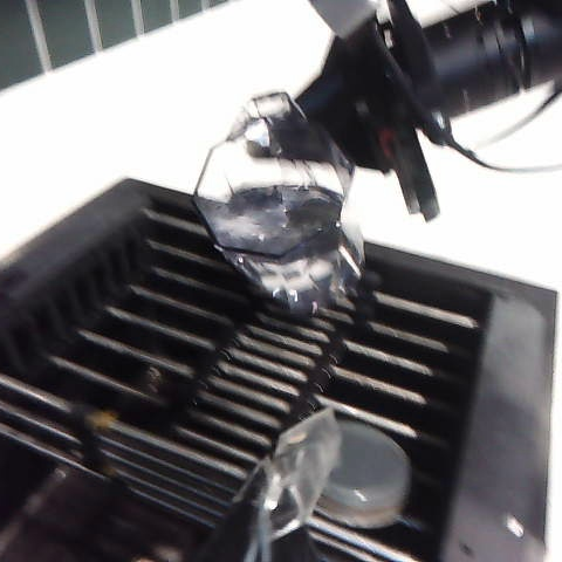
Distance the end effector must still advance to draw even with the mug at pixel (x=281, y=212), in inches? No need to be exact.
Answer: 7
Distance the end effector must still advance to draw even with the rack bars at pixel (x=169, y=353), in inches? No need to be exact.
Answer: 11
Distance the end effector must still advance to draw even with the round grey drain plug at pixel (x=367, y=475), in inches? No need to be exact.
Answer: 6
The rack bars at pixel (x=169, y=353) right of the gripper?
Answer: No
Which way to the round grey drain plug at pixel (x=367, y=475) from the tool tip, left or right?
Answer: right
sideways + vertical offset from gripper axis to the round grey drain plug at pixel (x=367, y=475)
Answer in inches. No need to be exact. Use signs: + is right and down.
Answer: [1, 7]
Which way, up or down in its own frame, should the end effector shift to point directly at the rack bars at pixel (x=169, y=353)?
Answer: down
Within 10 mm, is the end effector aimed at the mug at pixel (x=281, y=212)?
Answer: No
